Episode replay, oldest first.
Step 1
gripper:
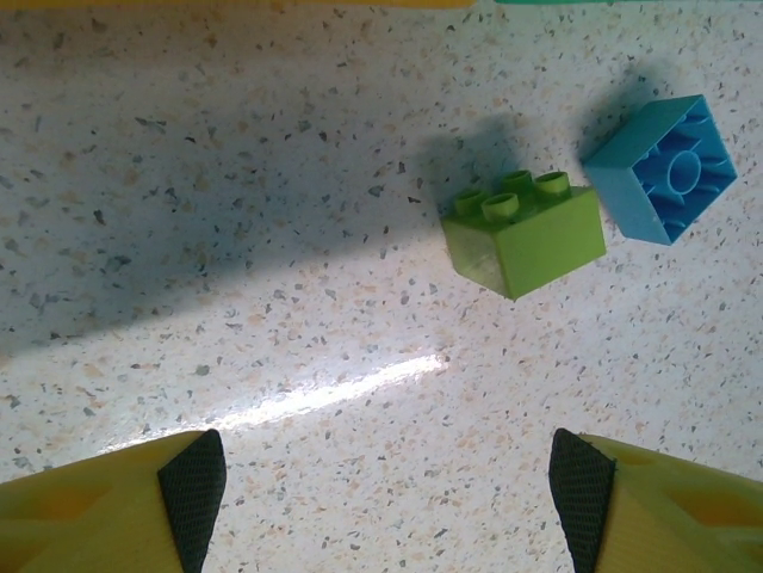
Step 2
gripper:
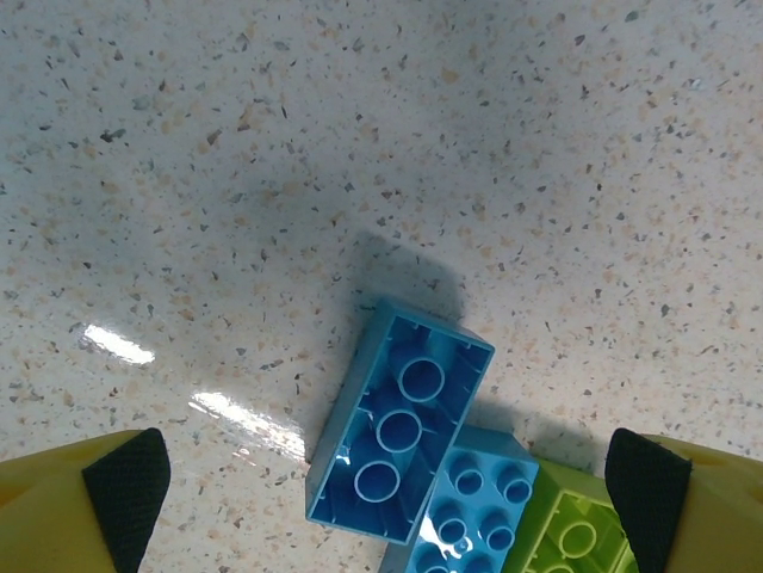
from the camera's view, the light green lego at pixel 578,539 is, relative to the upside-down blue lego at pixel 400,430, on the right.
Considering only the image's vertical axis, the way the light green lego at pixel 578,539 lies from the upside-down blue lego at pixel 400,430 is down.
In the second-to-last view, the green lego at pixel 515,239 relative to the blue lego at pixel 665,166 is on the left.
